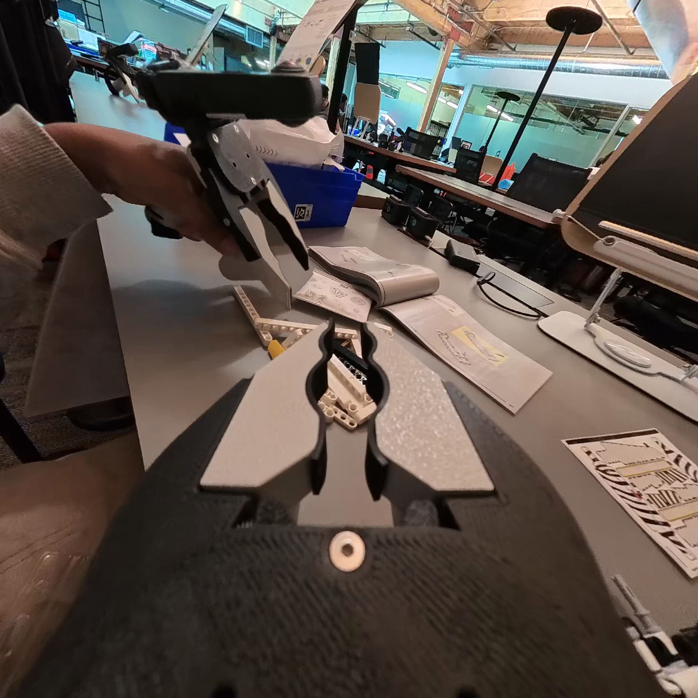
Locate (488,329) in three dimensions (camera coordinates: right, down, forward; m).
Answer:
(0.196, -0.028, 0.411)

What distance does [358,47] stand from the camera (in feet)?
7.317

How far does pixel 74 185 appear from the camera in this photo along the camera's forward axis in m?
0.212

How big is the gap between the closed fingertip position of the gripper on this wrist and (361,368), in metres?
0.108

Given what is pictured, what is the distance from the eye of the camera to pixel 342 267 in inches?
15.86

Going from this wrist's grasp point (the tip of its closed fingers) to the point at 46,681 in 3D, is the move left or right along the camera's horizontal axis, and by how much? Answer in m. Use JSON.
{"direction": "left", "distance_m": 0.041}

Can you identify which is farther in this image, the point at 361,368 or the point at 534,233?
the point at 534,233

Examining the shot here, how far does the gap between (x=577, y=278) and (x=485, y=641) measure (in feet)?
13.449

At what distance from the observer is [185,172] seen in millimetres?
237

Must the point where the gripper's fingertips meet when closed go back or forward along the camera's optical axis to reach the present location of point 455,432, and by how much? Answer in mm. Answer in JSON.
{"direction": "back", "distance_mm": 76}

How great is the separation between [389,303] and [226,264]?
19.8 centimetres

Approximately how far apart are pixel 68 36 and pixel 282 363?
252.10 inches

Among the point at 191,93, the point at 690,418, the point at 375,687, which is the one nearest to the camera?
the point at 375,687

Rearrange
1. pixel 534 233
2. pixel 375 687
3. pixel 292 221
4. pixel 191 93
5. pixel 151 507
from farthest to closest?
pixel 534 233 > pixel 292 221 > pixel 191 93 > pixel 151 507 > pixel 375 687

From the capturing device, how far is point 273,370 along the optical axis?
0.323 feet

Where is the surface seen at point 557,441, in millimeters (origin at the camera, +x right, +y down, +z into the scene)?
(189, 84, 266)

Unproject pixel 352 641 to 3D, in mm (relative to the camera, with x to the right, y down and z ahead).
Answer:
(0, 41, 41)

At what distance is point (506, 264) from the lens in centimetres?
340.0

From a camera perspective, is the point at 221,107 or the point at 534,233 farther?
the point at 534,233

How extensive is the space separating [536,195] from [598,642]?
2.893 m

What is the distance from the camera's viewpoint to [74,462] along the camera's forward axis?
0.252 m

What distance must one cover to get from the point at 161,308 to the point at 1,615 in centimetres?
21.8

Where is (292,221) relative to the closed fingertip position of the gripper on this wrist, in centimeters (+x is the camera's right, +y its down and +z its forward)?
(-6.1, -12.5, 16.8)

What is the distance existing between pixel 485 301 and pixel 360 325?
275 mm

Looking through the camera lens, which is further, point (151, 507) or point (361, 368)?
point (361, 368)

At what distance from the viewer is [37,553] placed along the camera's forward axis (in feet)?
0.623

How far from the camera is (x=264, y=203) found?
0.955ft
